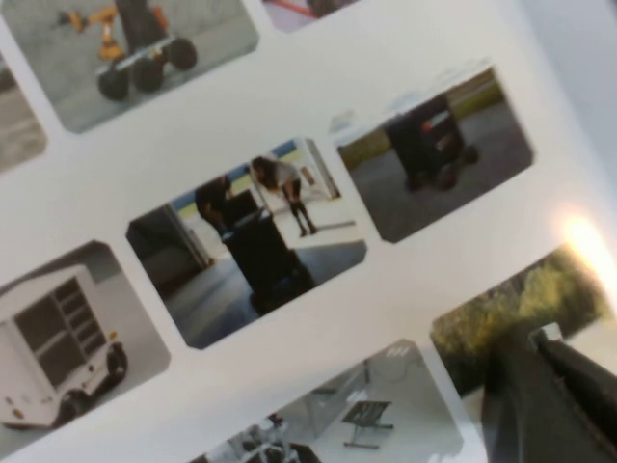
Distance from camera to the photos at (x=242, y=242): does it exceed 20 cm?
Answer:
No.
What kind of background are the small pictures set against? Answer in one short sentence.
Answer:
They are set against a plain white background.
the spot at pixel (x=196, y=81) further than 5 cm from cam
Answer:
Yes.
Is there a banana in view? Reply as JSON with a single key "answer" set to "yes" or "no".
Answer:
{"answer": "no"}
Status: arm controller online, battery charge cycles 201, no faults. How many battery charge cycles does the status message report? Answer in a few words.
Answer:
201 cycles
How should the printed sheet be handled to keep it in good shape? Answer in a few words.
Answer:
Gently, without creasing it
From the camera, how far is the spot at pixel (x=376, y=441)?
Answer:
12.1 cm.
